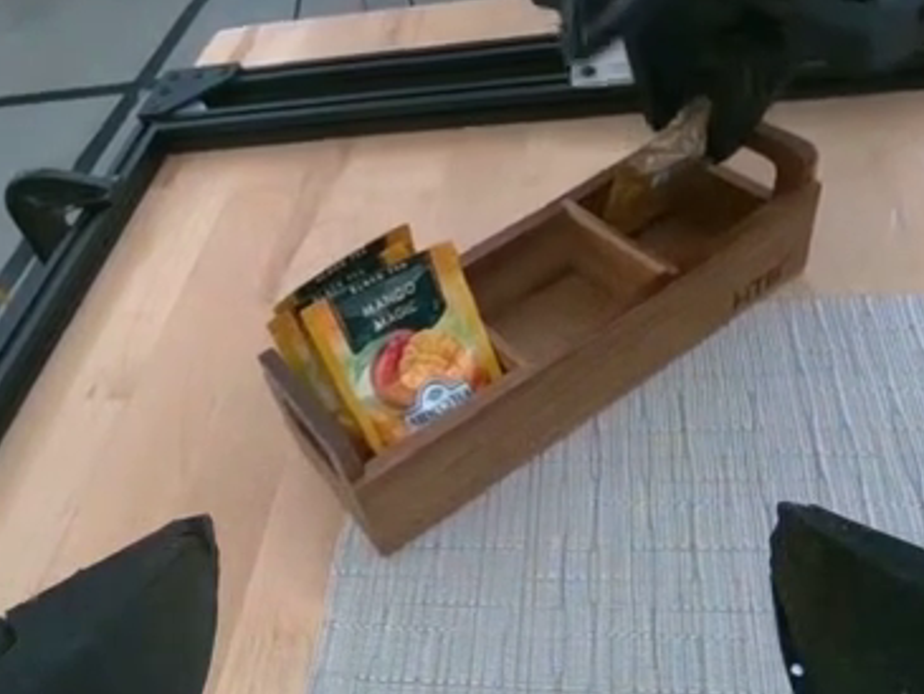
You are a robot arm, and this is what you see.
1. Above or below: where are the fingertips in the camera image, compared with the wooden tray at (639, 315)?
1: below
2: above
1
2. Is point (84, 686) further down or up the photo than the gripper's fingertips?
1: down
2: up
1
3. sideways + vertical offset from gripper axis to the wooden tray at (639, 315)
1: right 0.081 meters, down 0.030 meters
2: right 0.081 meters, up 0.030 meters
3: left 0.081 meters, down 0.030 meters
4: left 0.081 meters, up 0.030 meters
1
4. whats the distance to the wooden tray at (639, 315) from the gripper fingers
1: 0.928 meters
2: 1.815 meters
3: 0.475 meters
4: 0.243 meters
4
